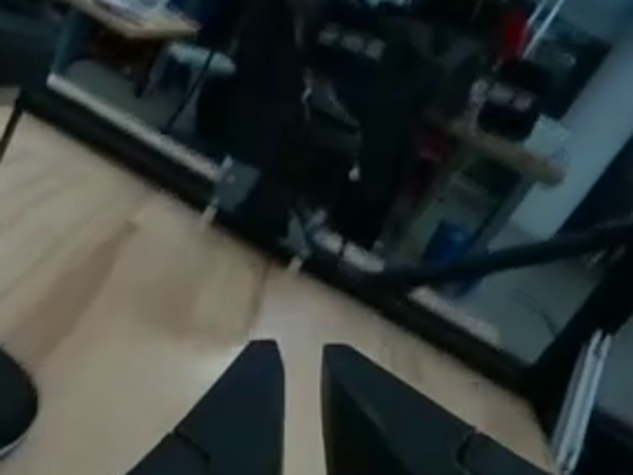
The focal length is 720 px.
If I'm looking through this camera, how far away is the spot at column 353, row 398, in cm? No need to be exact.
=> 9 centimeters
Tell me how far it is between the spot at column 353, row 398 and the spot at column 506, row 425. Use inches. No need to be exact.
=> 28 inches
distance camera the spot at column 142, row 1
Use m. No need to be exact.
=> 2.44 meters
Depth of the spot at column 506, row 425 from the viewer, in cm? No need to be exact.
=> 76 centimeters
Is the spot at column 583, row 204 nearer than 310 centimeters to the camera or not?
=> nope
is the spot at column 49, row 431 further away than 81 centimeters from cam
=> nope
